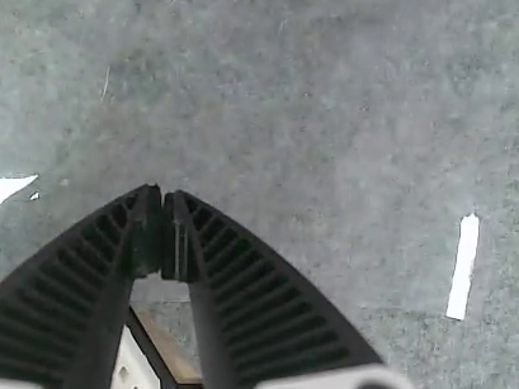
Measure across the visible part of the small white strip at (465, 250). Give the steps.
Actual span ≈ 5.2 cm
Endpoints: (455, 318), (472, 213)
Span in the image = √((472 - 455)² + (318 - 213)²) = 106 px
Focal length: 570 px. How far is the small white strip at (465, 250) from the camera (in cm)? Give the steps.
Distance = focal length × actual span / span in the image = 570 × 5.2 / 106 = 28.0 cm
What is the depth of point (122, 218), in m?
0.124
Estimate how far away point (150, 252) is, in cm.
12.2
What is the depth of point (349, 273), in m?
0.257
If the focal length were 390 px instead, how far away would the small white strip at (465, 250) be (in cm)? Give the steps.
Distance = focal length × actual span / span in the image = 390 × 5.2 / 106 = 19.1 cm
